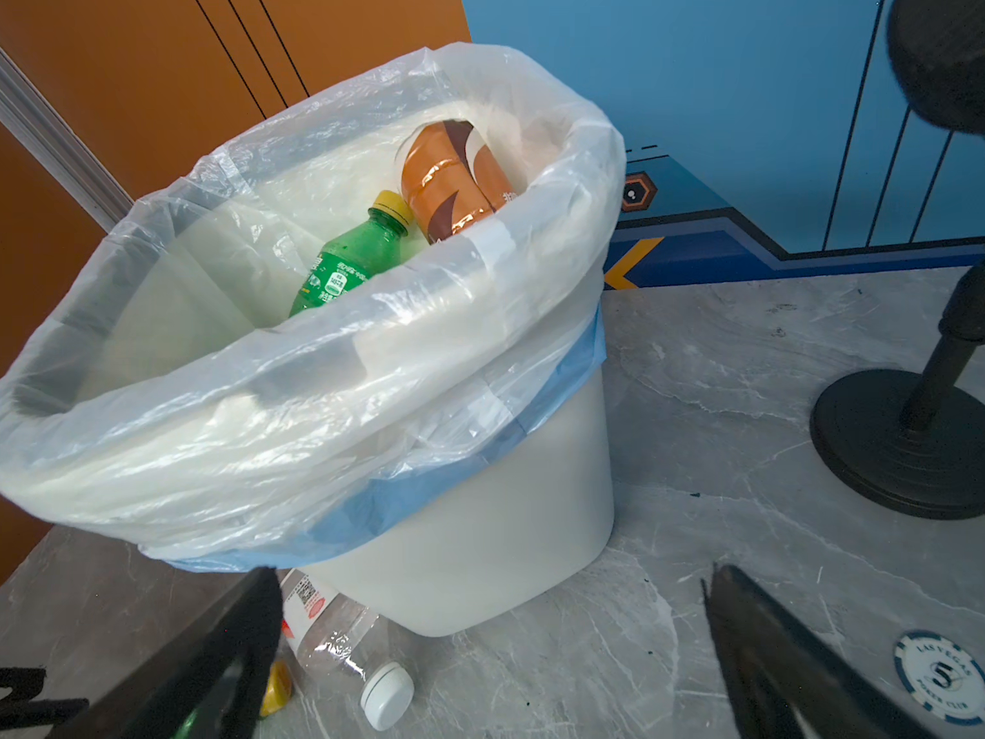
Question: To put the poker chip @ (944, 678) at the image centre by sliding the object itself, should it move left or right?
Answer: Left.

Question: Is the round stand @ (944, 474) farther from the left or right edge of the photo?
Answer: Left.

